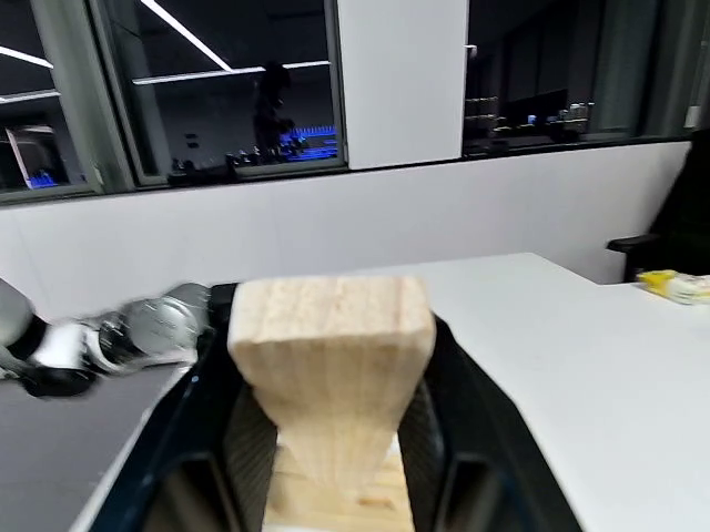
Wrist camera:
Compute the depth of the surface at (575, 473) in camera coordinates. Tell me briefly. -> The camera sees the surface at (575, 473) at a depth of 31.2cm.
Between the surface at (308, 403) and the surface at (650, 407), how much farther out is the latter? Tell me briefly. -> The front-to-back separation from the surface at (308, 403) back to the surface at (650, 407) is 30.9cm.
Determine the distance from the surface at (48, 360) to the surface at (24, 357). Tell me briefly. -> Between the surface at (48, 360) and the surface at (24, 357), the distance is 2.1cm.
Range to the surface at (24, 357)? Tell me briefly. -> From where the picture was taken, the surface at (24, 357) is about 31.4cm away.
